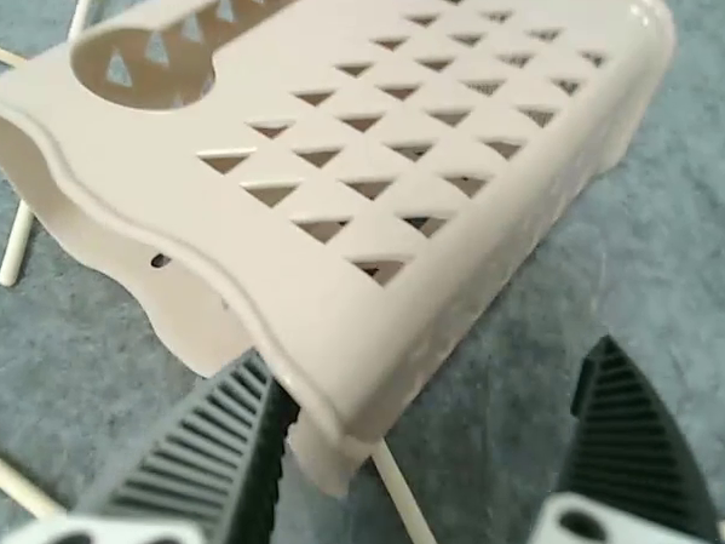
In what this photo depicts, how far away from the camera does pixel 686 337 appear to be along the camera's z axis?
190mm

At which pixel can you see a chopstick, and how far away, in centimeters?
(413, 517), 15.5 centimeters

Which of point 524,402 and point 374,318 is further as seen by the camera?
point 524,402

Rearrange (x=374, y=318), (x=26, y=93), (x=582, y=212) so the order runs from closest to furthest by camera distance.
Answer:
(x=374, y=318) → (x=26, y=93) → (x=582, y=212)

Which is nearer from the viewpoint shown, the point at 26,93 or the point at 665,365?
the point at 26,93

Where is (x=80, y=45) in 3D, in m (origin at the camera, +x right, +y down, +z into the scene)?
(-0.083, -0.067, 0.162)

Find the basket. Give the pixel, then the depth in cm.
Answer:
(393,170), 13.4 cm

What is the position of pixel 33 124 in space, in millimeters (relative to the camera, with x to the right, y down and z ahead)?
(-84, -38, 139)

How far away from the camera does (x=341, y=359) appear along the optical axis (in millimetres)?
106

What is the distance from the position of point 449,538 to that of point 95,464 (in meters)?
0.11

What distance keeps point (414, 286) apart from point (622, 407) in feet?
0.15

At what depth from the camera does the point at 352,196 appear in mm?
128

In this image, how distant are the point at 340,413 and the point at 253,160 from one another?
6.7 cm

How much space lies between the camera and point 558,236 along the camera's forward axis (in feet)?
0.70

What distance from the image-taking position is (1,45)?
10.87 inches

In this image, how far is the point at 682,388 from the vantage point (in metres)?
0.18

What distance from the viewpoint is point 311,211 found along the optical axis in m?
0.12

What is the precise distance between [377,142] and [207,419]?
0.08 metres

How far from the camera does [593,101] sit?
0.15m
